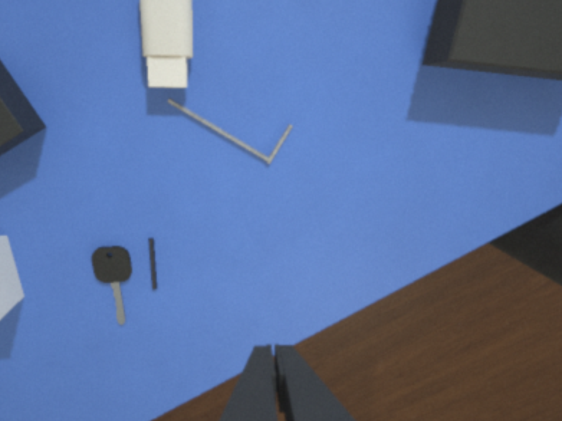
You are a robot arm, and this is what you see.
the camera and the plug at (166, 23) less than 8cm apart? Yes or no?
no
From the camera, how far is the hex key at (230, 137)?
It's 22.9cm away.
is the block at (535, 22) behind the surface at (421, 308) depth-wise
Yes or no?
no
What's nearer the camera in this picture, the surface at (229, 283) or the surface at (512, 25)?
the surface at (512, 25)
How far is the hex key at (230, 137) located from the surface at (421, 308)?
Roughly 100.4cm in a straight line.
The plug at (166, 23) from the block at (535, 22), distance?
They're about 17.7cm apart.
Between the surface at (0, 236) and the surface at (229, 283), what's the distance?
That's roughly 15.1cm.
